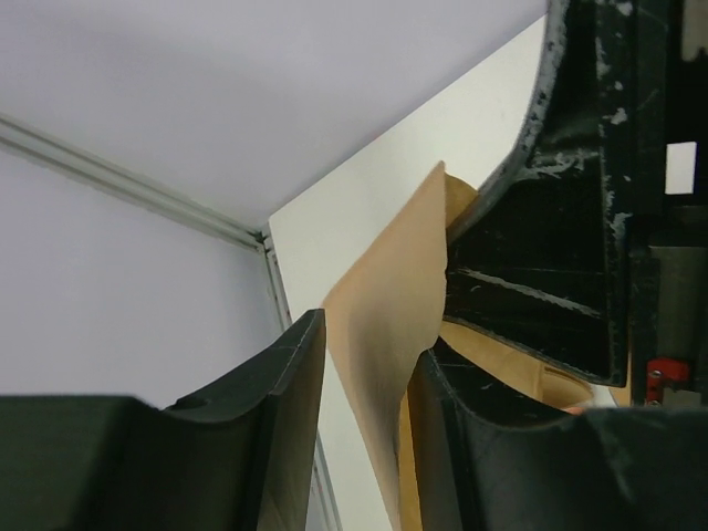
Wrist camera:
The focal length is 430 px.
**Is point (175, 381) less than 1000 mm out from the lens? Reply YES or NO.**
YES

**From where this photo was taken, how far away is point (39, 206)? [millimeters] No need to be exact.**
516 mm

**Verify: point (329, 366) has smaller depth from the camera than point (66, 246). Reply YES or NO.**
NO

**Point (532, 62) is how far from the camera? [millimeters] No need to be exact.**
587 mm

**In terms of distance to the camera, which is greater: point (550, 315) or point (613, 58)?**
point (550, 315)

**Point (175, 381) to point (329, 366), how far? [millimeters] No need to be exact.**
209 mm

